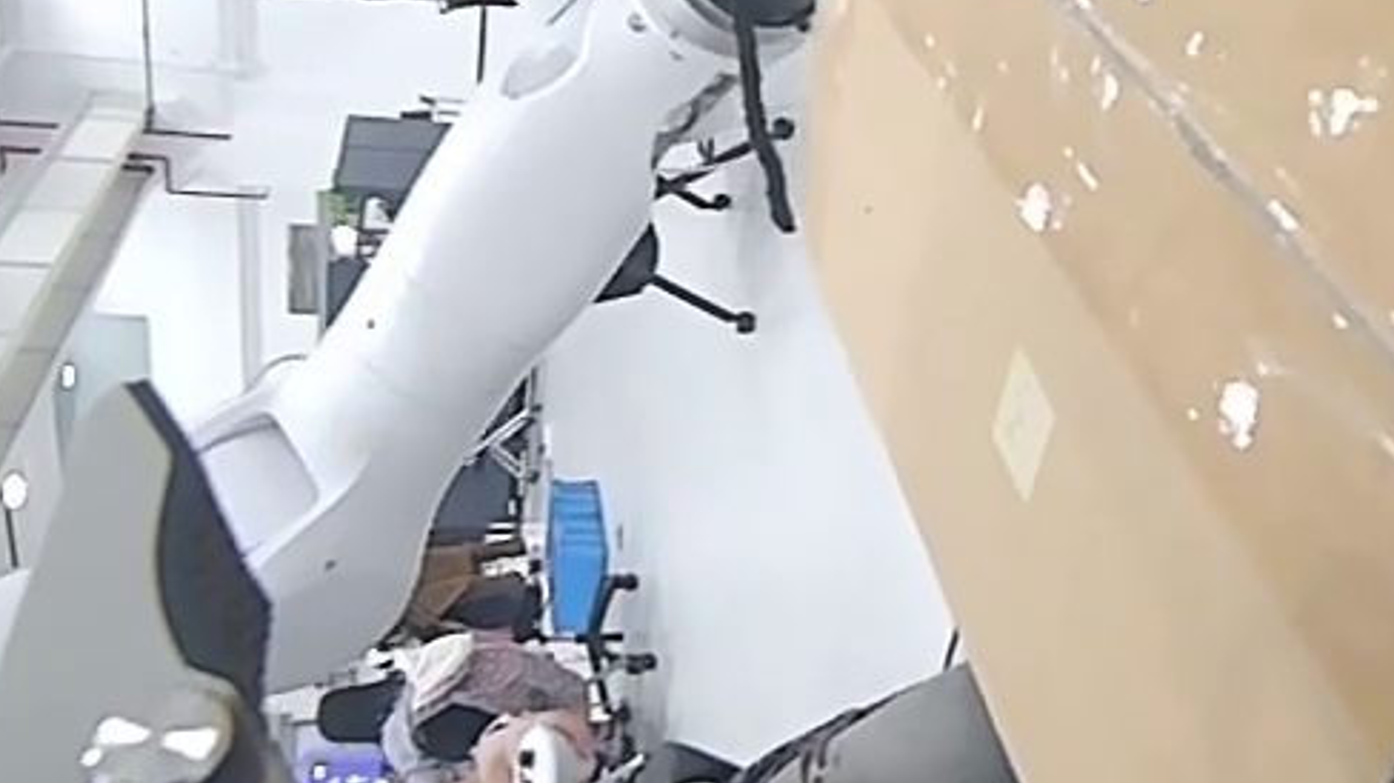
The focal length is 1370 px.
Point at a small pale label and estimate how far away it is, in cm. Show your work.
Location: (1024, 421)
Edge pixels: (1024, 355), (1024, 498)
Span in pixels = 498 − 355 = 143 px
Physical span ≈ 2.4 cm
Distance = focal length × physical span ÷ span in pixels = 1370 × 2.4 ÷ 143 = 23.0 cm
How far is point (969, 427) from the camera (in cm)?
24.5
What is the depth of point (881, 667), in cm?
258.8
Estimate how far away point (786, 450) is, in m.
3.159
